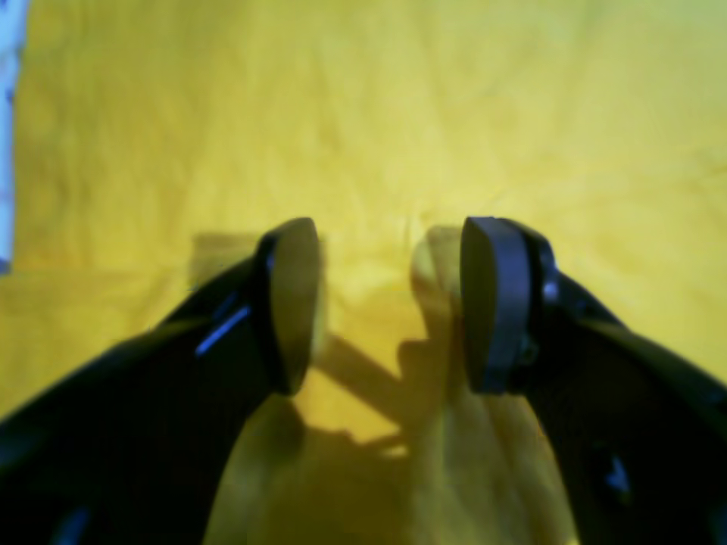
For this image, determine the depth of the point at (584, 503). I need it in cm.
7.2 cm.

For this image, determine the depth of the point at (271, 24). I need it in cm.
16.6 cm.

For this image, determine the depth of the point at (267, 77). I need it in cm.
15.8 cm.

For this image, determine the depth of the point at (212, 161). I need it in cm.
14.7 cm.

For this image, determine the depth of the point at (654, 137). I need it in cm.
14.5 cm.

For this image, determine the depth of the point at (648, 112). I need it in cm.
14.8 cm.

